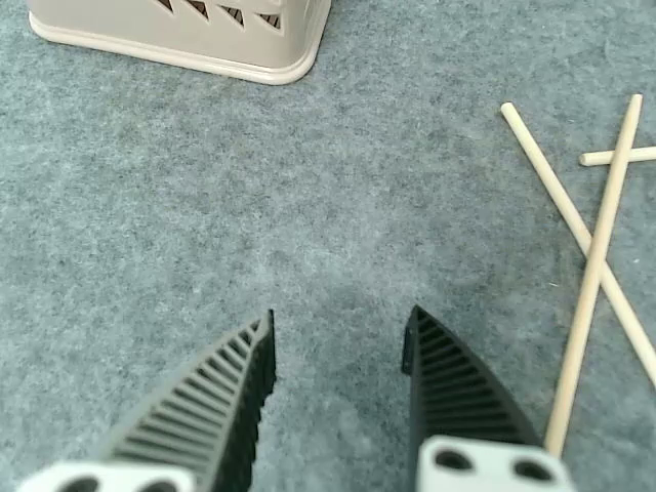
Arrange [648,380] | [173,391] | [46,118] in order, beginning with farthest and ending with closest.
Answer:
[46,118] → [648,380] → [173,391]

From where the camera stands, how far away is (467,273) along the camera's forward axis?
191 mm

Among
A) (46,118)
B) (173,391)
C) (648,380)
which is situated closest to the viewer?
(173,391)

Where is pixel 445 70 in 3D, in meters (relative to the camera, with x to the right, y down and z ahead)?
(0.059, -0.087, 0.229)

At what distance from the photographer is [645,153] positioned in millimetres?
208

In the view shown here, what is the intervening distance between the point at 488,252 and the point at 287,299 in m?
0.086

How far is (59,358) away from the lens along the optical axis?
0.180 m

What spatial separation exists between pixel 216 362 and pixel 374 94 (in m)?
0.166

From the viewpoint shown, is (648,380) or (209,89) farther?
(209,89)

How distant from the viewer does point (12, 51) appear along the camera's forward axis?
0.233m

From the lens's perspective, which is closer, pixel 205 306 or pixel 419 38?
pixel 205 306

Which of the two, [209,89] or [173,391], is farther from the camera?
[209,89]

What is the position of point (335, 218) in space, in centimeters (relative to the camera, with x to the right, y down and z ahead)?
(0.4, -1.2, 20.1)

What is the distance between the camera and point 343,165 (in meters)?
0.210

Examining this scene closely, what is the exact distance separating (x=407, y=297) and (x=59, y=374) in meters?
0.138

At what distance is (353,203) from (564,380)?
107 millimetres

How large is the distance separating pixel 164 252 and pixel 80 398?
2.48 inches

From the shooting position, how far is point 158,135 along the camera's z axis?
0.215 meters

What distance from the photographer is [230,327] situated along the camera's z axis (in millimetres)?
184

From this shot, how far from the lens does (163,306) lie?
7.35 inches

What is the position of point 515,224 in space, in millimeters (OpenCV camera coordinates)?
(81, -9, 199)

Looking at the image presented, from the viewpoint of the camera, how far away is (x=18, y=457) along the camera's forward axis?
167mm

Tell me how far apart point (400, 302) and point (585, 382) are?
0.246ft
